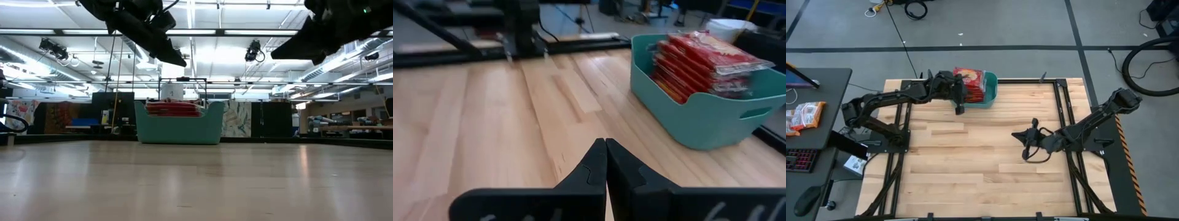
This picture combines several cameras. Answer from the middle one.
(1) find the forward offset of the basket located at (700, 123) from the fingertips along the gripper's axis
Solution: The basket located at (700, 123) is 18.1 cm ahead.
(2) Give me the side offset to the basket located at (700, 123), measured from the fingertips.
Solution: Best guess: 16.0 cm to the right.
